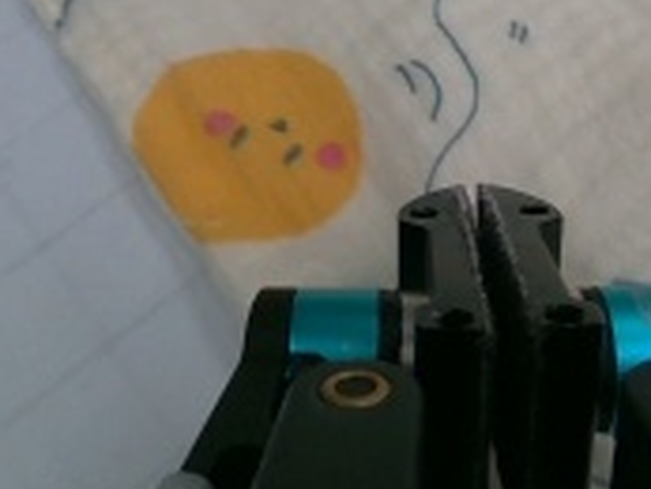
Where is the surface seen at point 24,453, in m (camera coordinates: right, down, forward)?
(-0.041, 0.029, 0.116)

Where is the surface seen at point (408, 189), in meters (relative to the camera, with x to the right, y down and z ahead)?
(0.013, -0.008, 0.123)

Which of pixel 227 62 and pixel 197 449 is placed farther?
pixel 227 62

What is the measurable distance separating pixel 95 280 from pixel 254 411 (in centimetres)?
5.5

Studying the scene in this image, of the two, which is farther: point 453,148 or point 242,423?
point 453,148

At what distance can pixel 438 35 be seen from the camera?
13.3cm

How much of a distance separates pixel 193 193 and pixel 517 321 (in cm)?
6.3

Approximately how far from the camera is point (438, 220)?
94mm

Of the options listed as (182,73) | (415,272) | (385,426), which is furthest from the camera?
(182,73)

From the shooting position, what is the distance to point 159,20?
142 mm

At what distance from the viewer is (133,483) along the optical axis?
0.367ft

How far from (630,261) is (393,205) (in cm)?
3.5

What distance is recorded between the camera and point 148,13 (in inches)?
5.62

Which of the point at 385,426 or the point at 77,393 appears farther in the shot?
the point at 77,393

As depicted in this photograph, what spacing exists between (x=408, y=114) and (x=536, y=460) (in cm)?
6.5

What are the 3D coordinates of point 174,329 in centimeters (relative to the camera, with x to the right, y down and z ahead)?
(-2.1, 1.2, 11.9)

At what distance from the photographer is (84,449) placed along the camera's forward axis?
0.376 feet

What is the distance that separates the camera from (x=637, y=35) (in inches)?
5.01

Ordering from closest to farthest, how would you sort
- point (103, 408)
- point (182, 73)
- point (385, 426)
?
1. point (385, 426)
2. point (103, 408)
3. point (182, 73)

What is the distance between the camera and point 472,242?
3.54 inches

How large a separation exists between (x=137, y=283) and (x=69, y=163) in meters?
0.03

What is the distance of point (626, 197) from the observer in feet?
0.38

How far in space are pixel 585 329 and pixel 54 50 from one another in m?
0.11
